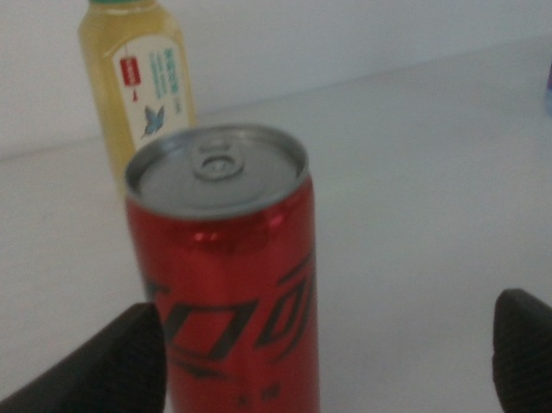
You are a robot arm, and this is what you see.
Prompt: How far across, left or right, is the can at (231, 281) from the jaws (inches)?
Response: 1.1 in to the left or so.

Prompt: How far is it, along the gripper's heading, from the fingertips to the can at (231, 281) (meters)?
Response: Estimated 0.034 m.

